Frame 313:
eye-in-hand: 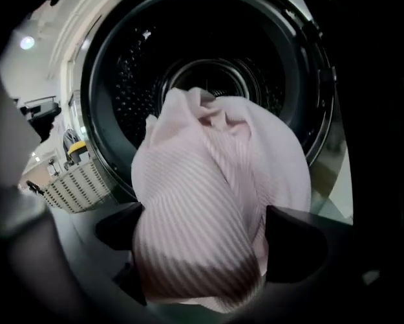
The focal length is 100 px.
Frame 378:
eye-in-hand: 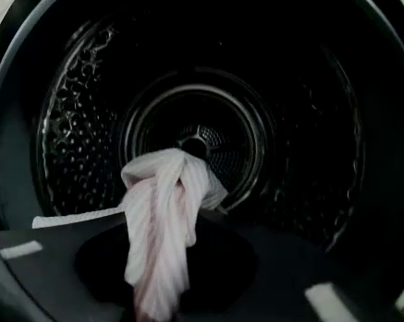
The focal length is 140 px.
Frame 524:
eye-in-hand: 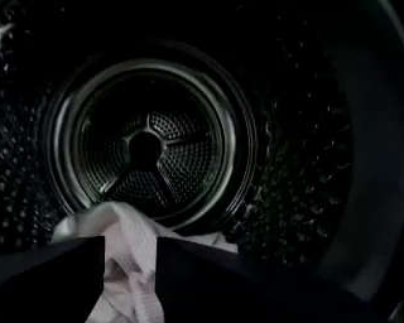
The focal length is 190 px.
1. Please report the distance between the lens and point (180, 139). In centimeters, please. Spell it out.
fifty centimetres
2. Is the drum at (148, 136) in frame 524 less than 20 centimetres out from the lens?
no
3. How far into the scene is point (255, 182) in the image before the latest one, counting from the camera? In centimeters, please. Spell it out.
forty-seven centimetres
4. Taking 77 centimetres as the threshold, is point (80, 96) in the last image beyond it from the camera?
no
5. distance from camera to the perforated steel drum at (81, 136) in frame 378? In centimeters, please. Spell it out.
twenty-six centimetres
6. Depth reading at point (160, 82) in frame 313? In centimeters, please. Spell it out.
forty-one centimetres
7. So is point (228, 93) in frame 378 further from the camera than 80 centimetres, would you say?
no
